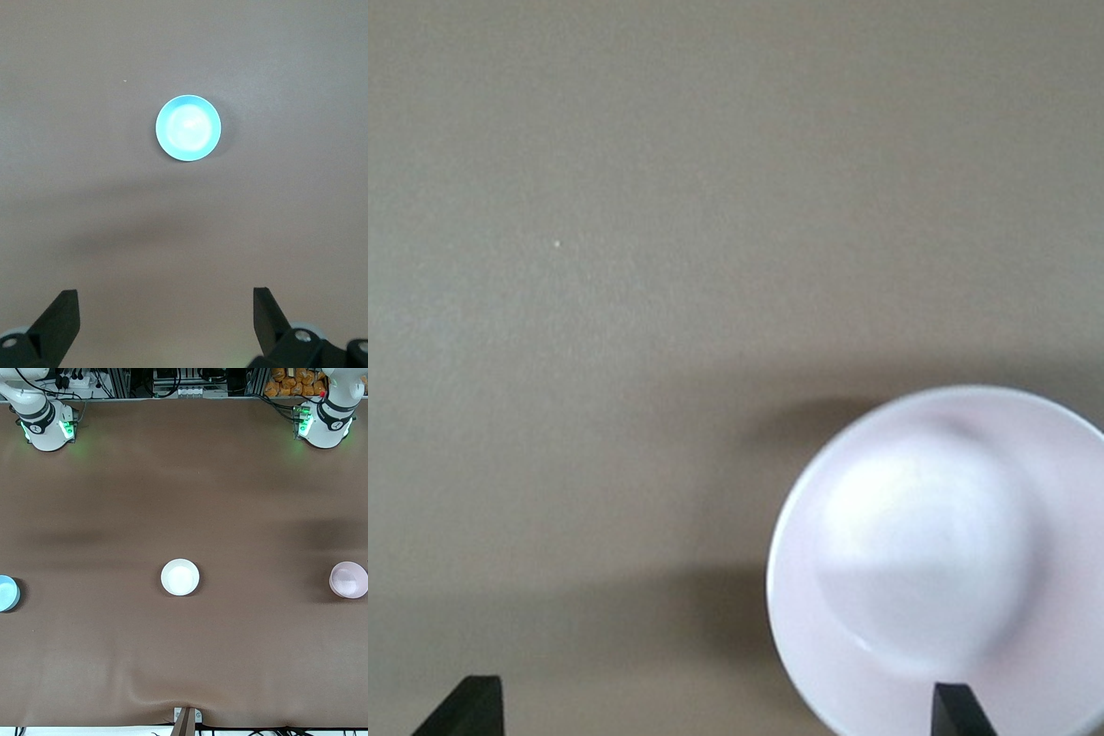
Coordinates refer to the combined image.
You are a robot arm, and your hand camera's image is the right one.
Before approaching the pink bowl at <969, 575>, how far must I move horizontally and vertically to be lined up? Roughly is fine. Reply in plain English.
Correction is 8 centimetres right and 1 centimetre up.

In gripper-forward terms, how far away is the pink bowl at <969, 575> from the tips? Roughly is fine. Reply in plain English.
9 centimetres more.

